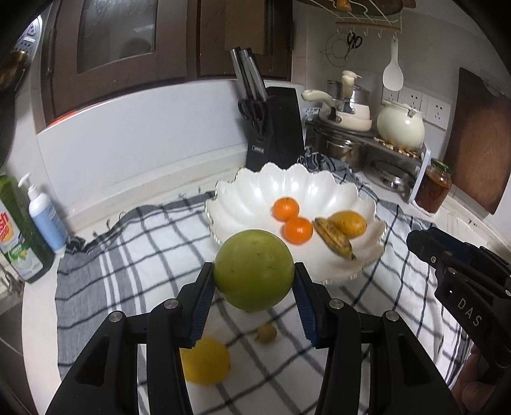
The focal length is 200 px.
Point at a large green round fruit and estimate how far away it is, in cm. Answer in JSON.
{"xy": [254, 271], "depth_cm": 9.3}
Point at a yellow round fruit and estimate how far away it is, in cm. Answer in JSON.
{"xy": [208, 361], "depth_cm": 13.9}
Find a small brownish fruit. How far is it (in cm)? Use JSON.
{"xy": [267, 334], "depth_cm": 18.9}
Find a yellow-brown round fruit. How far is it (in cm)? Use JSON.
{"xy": [348, 222], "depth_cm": 29.1}
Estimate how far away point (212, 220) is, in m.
0.274
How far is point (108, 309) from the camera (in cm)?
20.4
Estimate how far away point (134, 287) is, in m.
0.242
